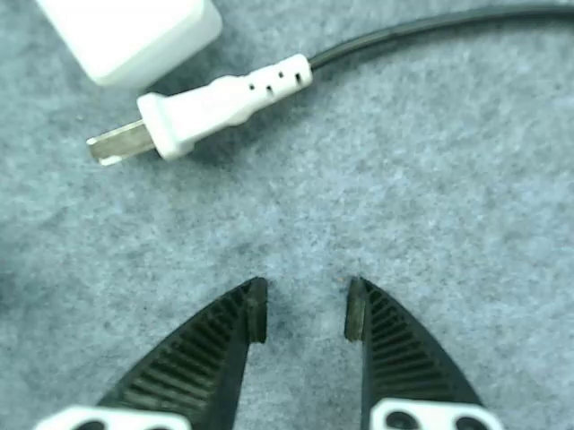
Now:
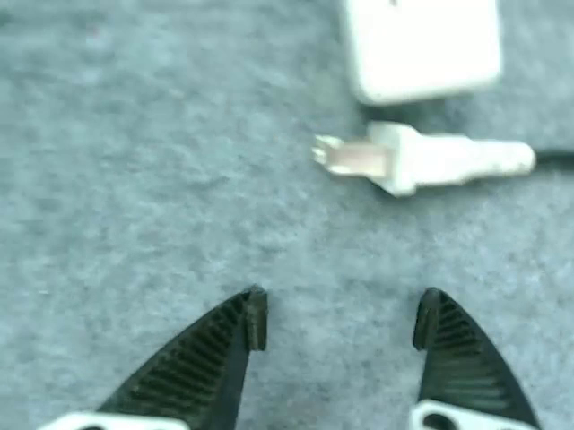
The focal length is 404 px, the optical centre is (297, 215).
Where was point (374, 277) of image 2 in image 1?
[243, 241]
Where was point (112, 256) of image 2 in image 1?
[15, 314]
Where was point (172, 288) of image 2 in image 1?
[75, 322]
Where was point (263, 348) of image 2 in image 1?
on the gripper
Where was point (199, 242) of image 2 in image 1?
[74, 272]
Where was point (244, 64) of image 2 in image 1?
[30, 103]
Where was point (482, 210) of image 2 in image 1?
[309, 134]
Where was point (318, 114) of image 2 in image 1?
[111, 115]
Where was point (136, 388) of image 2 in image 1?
on the gripper
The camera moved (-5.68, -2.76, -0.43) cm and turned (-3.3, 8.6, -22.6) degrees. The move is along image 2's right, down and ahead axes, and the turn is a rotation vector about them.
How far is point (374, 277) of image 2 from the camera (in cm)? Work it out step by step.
Match in image 1: (243, 241)
Lens distortion: small
With the camera's turn undone = (243, 241) rotated by (3.3, -8.6, 22.6) degrees = (180, 183)
Parallax in x = 180 − 374 = -194 px
Pixels from centre = 180 − 297 = -117 px
Depth = (focal length × move right − pixels from centre × move ahead) / parallax = (404 × (-5.68) − (-117) × (-0.43)) / (-194) = (-2294.72 − 50.31) / (-194) = -2345.03 / (-194) = 12.1 cm
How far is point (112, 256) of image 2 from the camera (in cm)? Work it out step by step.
Match in image 1: (15, 314)
Lens distortion: small
With the camera's turn undone = (15, 314) rotated by (3.3, -8.6, 22.6) degrees = (-99, 159)
Parallax in x = -99 − 112 = -211 px
Pixels from centre = -99 − 297 = -396 px
Depth = (focal length × move right − pixels from centre × move ahead) / parallax = (404 × (-5.68) − (-396) × (-0.43)) / (-211) = (-2294.72 − 170.28) / (-211) = -2465 / (-211) = 11.7 cm
